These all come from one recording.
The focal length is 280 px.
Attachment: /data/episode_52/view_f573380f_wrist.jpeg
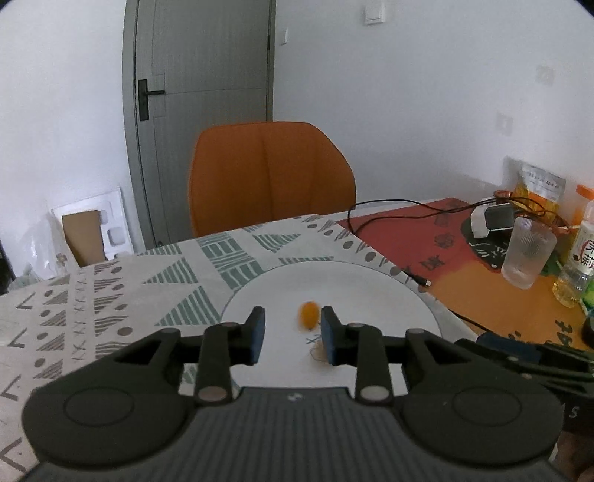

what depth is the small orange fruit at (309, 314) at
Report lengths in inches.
11.0 inches
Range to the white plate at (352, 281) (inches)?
12.6 inches
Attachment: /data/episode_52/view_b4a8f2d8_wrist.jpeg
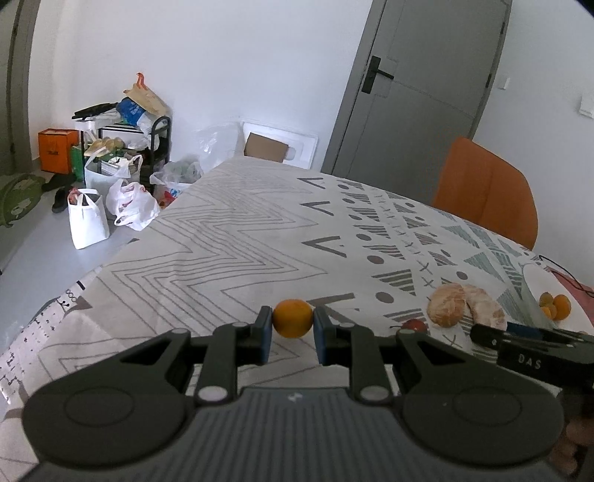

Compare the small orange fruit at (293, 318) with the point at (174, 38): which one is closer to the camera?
the small orange fruit at (293, 318)
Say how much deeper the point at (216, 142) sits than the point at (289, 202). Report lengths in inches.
42.4 inches
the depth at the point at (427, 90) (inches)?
52.2 inches
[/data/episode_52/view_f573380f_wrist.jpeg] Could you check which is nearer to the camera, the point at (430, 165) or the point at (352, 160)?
the point at (430, 165)
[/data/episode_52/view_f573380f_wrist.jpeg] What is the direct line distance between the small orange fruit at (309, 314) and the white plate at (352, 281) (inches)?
2.8 inches
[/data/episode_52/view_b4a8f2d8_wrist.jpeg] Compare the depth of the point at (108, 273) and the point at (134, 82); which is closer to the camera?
the point at (108, 273)
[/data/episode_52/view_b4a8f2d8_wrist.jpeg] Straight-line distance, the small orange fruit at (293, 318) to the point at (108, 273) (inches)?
6.1 inches
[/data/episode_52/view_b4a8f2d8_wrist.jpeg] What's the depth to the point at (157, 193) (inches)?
56.6 inches
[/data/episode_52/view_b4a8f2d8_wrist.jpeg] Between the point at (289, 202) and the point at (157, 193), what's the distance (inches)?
54.0 inches
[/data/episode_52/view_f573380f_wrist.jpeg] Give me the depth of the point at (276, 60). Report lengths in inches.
55.1 inches
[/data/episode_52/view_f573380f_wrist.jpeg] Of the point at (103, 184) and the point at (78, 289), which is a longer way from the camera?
the point at (103, 184)
